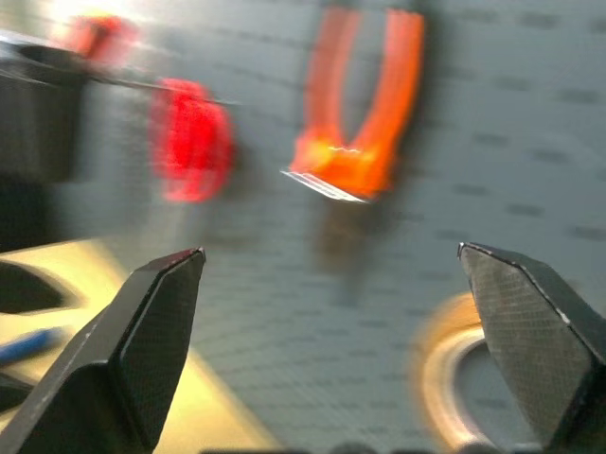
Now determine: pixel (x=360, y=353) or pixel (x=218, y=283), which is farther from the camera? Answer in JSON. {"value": "pixel (x=218, y=283)"}
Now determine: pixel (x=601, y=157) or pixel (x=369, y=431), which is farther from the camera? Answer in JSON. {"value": "pixel (x=369, y=431)"}
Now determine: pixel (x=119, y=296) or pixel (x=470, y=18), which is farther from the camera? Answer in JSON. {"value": "pixel (x=470, y=18)"}
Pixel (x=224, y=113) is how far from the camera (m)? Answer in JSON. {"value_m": 0.274}
